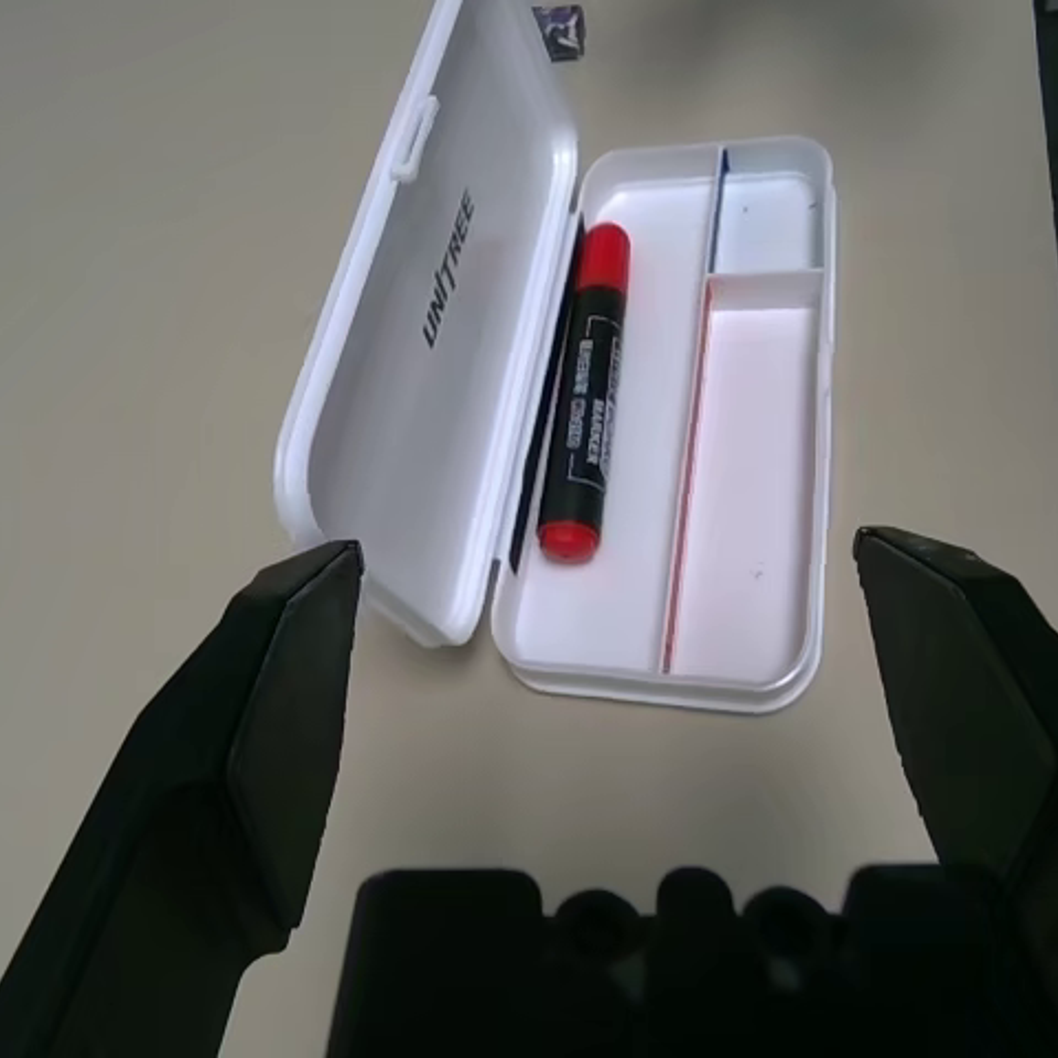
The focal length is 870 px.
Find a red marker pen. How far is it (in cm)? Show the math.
Position in the image: (583, 424)
Edges: (558, 389), (614, 396)
Size in pixels = √((614 - 558)² + (396 - 389)²) = 56 px
Real size ≈ 1.8 cm
Depth = focal length · real size / size in pixels = 870 · 1.8 / 56 = 28.0 cm
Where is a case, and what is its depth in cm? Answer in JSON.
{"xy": [422, 397], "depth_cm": 22.5}
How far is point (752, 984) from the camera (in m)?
0.060
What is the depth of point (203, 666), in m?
0.090
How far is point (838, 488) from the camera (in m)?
0.246
